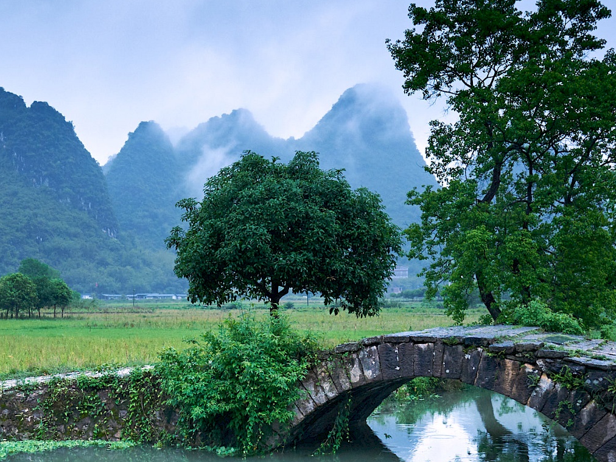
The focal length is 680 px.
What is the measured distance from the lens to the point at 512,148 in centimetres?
1720

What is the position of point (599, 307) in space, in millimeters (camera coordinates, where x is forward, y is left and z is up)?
(16603, -6721, -1819)

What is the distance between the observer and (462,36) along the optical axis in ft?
58.2

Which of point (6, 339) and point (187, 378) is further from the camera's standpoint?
point (6, 339)

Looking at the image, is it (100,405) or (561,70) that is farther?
(561,70)

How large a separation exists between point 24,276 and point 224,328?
52.1 m

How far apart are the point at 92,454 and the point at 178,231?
6918 mm

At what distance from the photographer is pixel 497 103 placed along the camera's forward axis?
16.7 metres

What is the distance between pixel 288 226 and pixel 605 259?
7.52 m

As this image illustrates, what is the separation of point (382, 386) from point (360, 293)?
4279mm

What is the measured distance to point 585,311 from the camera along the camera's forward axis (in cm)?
1650

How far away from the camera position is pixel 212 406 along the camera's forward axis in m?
11.8

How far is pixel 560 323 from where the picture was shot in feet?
42.5

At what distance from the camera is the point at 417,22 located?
1797cm

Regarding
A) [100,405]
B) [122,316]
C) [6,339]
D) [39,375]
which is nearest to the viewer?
[100,405]

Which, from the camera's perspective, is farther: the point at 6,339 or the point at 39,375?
the point at 6,339

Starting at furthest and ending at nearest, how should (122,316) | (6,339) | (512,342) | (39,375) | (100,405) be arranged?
1. (122,316)
2. (6,339)
3. (39,375)
4. (100,405)
5. (512,342)

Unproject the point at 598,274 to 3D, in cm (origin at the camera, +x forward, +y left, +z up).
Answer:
(1624, -655, -103)

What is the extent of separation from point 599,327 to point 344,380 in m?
8.21

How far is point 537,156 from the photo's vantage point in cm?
1724

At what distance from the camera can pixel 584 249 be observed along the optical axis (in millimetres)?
16363

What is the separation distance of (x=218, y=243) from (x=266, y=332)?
411 cm

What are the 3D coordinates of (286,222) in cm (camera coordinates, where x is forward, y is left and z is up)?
(1548, 54, 18)
